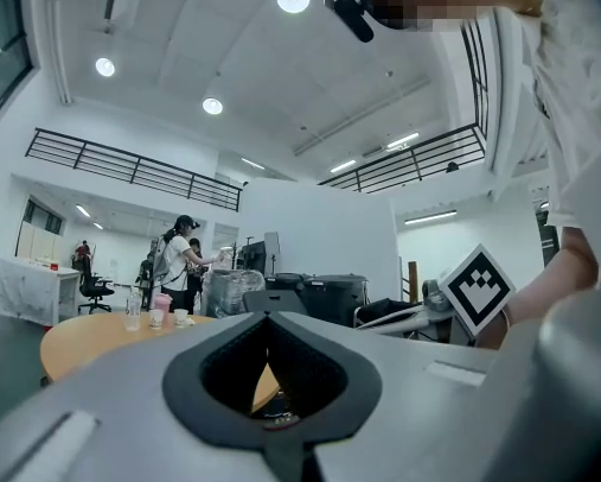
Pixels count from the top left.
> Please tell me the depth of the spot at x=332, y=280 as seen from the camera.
~166 cm.
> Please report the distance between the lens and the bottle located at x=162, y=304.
~75 cm.
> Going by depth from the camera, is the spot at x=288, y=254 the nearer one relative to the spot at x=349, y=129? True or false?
True.
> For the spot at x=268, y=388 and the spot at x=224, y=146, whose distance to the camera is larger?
The spot at x=224, y=146.
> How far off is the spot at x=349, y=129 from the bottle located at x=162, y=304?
~710 cm.
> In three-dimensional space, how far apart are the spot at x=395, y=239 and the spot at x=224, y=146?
~539 cm.
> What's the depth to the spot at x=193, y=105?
~394 cm.
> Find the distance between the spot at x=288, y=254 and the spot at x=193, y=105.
~531 cm.
